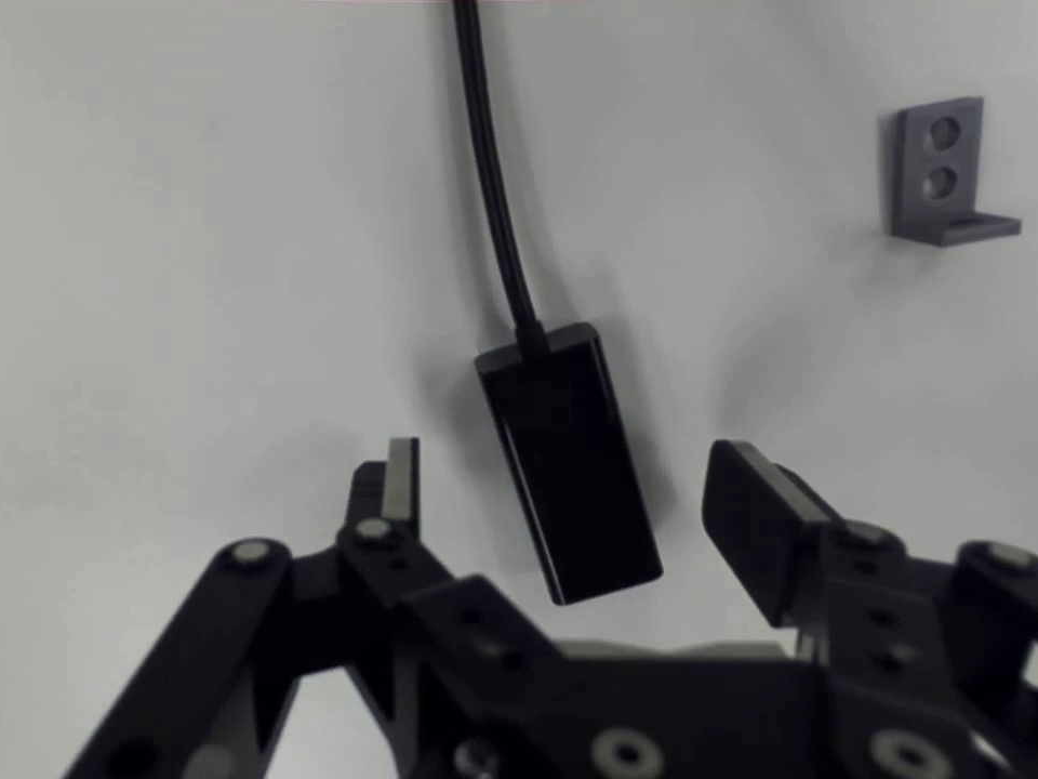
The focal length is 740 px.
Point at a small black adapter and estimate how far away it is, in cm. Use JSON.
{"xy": [547, 387], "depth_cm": 16.0}
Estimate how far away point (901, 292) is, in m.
0.166
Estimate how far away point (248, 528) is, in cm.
18.5
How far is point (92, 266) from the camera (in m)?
0.166
